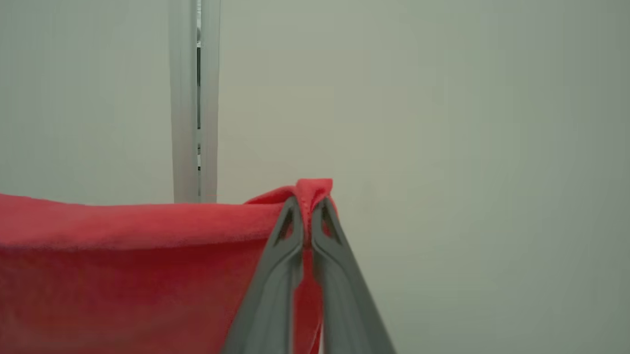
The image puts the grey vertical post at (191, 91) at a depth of 46 cm.
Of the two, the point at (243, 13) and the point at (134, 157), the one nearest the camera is the point at (243, 13).
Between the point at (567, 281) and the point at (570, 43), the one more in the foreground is the point at (570, 43).
